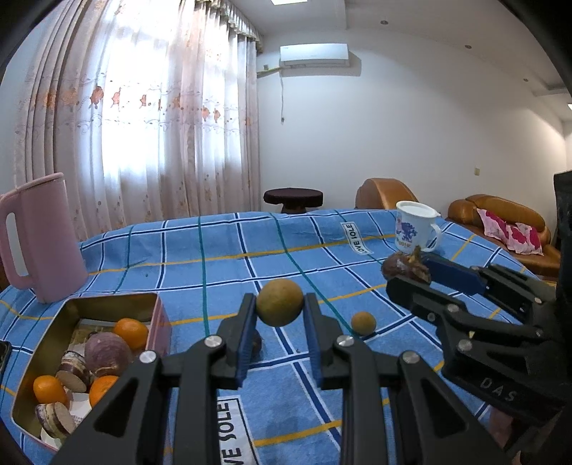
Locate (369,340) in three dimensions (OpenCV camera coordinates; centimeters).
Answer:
(9.8, 10.5, 20.9)

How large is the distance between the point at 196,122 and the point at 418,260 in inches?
65.60

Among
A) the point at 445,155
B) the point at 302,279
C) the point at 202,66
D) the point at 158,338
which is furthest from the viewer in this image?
the point at 445,155

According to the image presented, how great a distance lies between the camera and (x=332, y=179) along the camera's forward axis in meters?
2.42

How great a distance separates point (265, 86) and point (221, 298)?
2.74 meters

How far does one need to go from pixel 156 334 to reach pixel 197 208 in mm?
1475

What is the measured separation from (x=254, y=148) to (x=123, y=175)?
1.60 m

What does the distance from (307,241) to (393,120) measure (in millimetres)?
2442

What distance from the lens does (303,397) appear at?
15.1cm

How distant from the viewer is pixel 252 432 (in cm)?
11.9

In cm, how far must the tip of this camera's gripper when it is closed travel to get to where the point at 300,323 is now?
12.5

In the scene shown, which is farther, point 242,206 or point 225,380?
point 242,206

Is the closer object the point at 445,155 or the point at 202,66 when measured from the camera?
the point at 202,66

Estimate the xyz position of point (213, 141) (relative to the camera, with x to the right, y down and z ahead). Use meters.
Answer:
(-0.559, -0.876, 1.647)

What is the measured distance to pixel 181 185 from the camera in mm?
1291

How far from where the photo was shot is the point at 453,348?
6.2 centimetres

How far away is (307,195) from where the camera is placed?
2057 mm

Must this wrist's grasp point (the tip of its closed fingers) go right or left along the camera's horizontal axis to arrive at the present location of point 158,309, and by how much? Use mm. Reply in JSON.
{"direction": "left", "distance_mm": 126}

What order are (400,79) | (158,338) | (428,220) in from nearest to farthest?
(158,338), (428,220), (400,79)

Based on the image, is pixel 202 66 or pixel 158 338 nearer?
pixel 158 338

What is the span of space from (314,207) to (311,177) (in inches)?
17.62

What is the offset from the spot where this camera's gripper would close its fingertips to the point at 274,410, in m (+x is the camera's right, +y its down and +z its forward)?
(-0.004, 0.098, 0.009)

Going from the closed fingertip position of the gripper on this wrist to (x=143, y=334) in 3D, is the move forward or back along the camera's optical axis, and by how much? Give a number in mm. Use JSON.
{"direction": "forward", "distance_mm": 53}

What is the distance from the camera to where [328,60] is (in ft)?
5.79

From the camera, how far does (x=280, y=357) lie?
0.637 ft

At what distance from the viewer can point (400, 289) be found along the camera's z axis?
0.381ft

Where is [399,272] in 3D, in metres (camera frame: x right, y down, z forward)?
(0.079, 0.018, 0.127)
